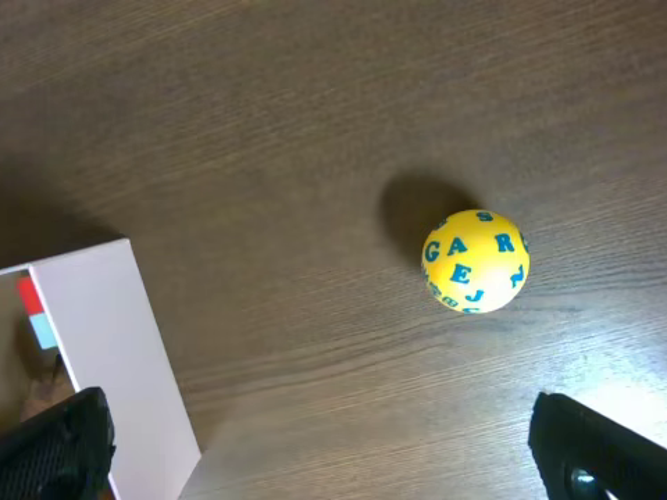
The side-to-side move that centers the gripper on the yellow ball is 3.4 inches right.
